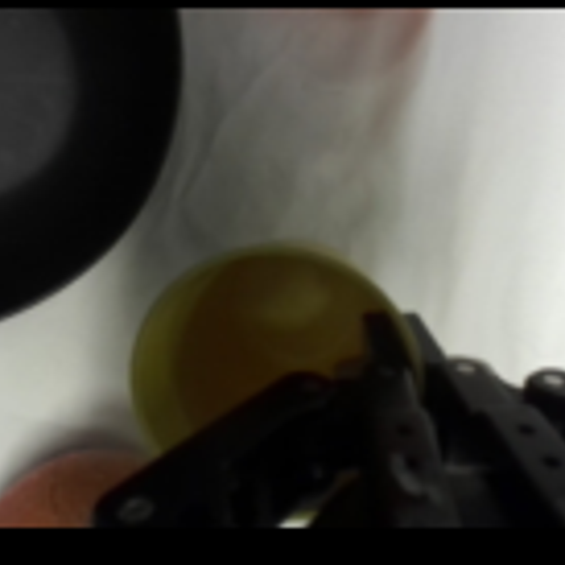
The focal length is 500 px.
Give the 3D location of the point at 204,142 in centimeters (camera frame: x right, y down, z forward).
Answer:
(-3.4, -6.2, 22.1)

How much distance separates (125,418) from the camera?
0.234m

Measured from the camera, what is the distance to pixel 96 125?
0.677 feet

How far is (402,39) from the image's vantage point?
22.9 centimetres

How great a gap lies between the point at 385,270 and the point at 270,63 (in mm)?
110

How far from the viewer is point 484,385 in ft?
0.353

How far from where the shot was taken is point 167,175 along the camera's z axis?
220 millimetres

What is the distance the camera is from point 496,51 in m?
0.238

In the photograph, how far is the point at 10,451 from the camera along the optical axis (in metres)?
0.228

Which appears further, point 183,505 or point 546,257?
point 546,257

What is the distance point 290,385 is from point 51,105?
0.163 metres

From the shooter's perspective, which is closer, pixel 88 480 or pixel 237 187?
pixel 88 480

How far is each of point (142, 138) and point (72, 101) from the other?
0.054m

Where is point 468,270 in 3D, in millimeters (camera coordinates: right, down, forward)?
(97, -6, 254)

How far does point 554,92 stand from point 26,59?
0.804 feet

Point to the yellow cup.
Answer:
[249, 344]

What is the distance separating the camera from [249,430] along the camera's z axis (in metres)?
0.101
